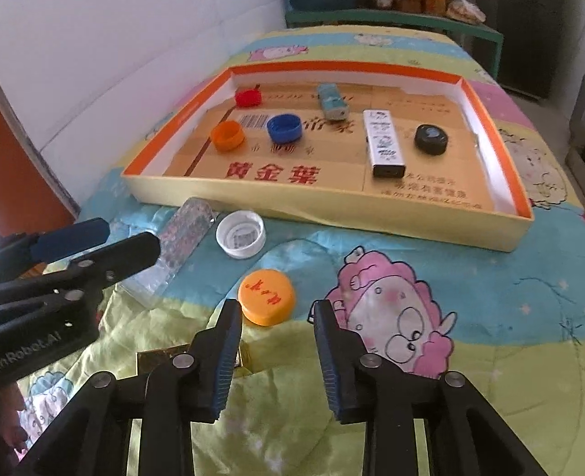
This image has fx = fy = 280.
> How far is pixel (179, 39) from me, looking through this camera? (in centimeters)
33.7
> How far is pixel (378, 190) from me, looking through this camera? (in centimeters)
19.0
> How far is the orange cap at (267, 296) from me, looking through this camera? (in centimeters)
14.2
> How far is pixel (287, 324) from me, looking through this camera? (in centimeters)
14.2
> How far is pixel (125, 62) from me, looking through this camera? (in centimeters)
25.6
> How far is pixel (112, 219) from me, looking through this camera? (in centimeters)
21.3
